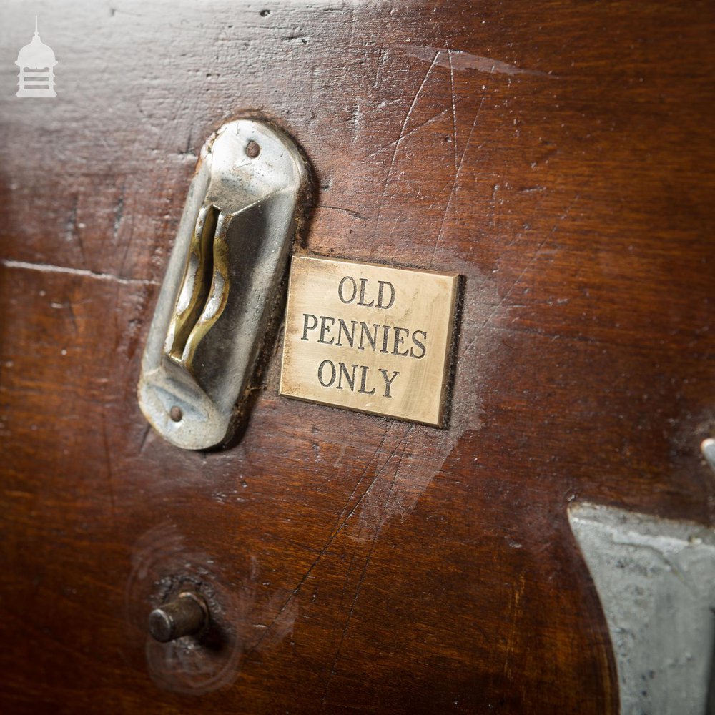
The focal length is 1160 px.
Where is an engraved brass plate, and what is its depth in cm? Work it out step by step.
Location: (369, 337)
Endpoints: (287, 307), (447, 367)
Apparent size = √((447 - 287)² + (367 - 307)²) = 171 px
Real size ≈ 3.4 cm
Distance = focal length × real size / apparent size = 1160 × 3.4 / 171 = 23.1 cm
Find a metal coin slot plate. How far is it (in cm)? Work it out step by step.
Location: (221, 282)
Endpoints: (178, 445), (264, 122)
Apparent size = √((264 - 178)² + (445 - 122)²) = 334 px
Real size ≈ 6.9 cm
Distance = focal length × real size / apparent size = 1160 × 6.9 / 334 = 24.0 cm
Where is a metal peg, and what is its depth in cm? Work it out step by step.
Location: (179, 618)
Endpoints: (149, 631), (206, 605)
Apparent size = √((206 - 149)² + (631 - 605)²) = 63 px
Real size ≈ 1.3 cm
Distance = focal length × real size / apparent size = 1160 × 1.3 / 63 = 23.9 cm
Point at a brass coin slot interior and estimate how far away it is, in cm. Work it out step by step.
Location: (200, 287)
Endpoints: (181, 365), (217, 208)
Apparent size = √((217 - 181)² + (365 - 208)²) = 161 px
Real size ≈ 3.3 cm
Distance = focal length × real size / apparent size = 1160 × 3.3 / 161 = 23.8 cm
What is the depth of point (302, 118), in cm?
23.7
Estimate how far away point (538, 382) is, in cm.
21.9
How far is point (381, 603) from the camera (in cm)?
23.3
